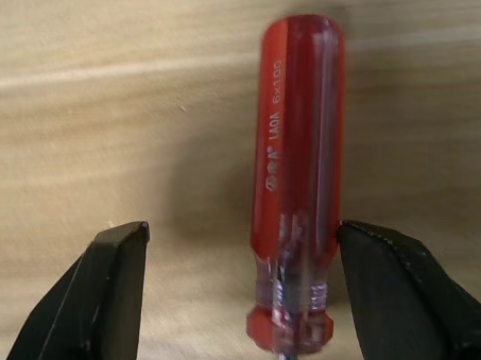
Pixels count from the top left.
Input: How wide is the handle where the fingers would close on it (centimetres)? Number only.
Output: 2.2
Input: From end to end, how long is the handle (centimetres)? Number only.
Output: 8.5
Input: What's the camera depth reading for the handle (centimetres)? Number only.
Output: 10.4
